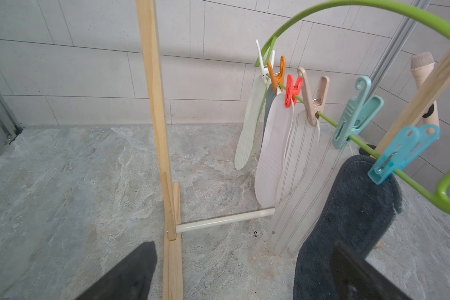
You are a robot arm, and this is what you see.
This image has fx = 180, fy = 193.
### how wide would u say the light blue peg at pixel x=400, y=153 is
Maybe 0.023 m.

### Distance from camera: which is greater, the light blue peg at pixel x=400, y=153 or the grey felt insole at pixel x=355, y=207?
The more distant is the grey felt insole.

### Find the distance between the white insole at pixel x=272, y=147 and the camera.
0.337 m, roughly.

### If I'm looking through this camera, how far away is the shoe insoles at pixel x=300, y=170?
It's 0.274 m away.

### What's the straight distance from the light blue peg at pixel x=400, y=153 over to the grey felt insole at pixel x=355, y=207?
My estimate is 0.067 m.

